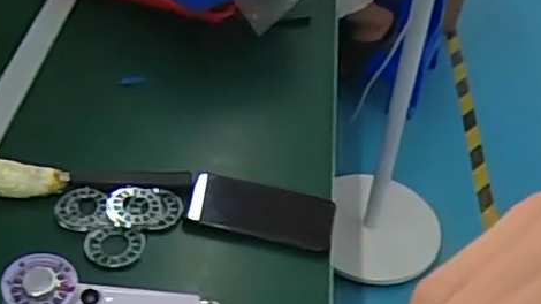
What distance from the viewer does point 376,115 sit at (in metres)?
1.899

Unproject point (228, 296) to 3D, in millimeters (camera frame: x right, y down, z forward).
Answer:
(-41, 140, 671)

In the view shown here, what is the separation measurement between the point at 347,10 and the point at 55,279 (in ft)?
4.701

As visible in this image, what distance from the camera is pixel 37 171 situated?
735 mm

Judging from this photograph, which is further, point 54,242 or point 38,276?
point 54,242

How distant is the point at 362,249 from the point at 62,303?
119.3 cm

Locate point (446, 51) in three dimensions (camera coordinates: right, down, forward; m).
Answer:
(0.625, -0.359, 2.510)

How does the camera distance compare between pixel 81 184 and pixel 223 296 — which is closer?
pixel 223 296

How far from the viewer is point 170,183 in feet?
2.524

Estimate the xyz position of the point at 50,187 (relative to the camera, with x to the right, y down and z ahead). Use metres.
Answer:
(-0.236, 0.038, 0.741)

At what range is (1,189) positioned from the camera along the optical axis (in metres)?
0.725

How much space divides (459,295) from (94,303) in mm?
524

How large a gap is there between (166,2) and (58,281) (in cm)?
48.0

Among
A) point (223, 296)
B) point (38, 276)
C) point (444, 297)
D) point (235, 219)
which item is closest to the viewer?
point (444, 297)

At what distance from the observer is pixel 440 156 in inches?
85.24

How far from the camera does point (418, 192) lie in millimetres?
2025

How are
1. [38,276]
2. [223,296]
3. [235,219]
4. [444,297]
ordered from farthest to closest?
[235,219]
[223,296]
[38,276]
[444,297]

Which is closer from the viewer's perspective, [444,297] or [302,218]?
[444,297]

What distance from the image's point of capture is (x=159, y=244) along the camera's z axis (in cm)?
72.3

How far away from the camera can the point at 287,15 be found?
39.67 inches

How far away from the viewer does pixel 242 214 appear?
2.455 feet

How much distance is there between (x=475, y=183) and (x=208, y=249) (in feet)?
4.973

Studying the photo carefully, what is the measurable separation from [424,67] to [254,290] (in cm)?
183.8
